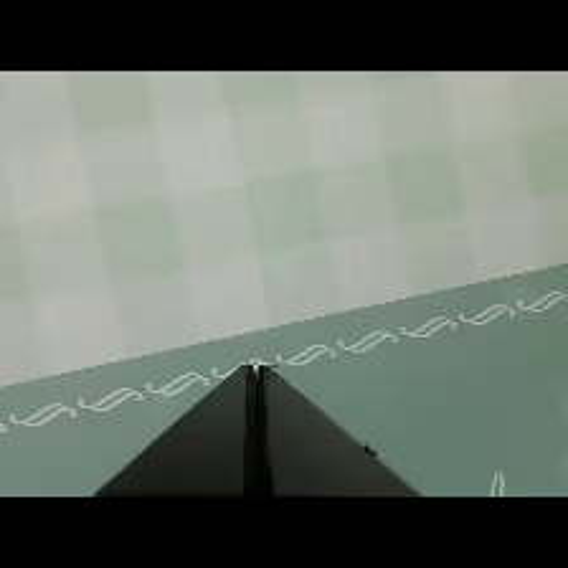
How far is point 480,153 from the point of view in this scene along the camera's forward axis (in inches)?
13.31

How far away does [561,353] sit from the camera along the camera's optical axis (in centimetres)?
34.6

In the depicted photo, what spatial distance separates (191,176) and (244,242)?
0.044m

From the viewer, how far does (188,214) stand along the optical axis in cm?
31.9

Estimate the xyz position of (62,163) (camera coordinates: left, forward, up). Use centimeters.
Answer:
(10.4, 31.1, 6.7)

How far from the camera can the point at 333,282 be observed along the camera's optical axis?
33.0 centimetres

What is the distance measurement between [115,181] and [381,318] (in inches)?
6.26

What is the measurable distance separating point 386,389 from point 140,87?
0.207 metres

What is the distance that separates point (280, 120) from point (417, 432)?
185 millimetres

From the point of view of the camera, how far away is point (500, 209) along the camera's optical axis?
0.340m

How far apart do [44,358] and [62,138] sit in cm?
11.3

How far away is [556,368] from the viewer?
1.135ft

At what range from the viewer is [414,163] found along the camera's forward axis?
13.13 inches

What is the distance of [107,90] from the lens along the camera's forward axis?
0.312 metres

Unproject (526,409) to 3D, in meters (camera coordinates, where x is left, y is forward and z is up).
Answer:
(-0.147, 0.344, -0.065)

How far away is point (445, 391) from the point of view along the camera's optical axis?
1.108 ft

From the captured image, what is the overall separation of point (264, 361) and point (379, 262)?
0.270 feet

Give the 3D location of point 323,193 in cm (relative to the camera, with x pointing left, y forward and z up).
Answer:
(-3.1, 32.8, 5.4)
